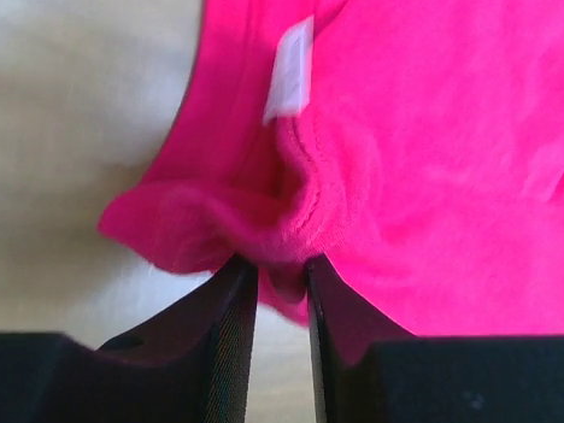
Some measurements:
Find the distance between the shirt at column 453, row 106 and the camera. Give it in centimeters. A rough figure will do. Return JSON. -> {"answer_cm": 21}
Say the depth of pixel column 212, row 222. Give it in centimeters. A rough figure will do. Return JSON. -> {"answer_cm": 14}
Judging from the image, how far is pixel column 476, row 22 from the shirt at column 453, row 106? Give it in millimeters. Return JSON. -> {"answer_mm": 39}
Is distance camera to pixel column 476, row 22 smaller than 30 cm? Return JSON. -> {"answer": true}
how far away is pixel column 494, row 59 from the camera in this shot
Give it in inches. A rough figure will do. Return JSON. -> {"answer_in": 8}
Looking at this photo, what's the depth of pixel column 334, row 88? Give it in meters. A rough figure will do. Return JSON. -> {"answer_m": 0.18}
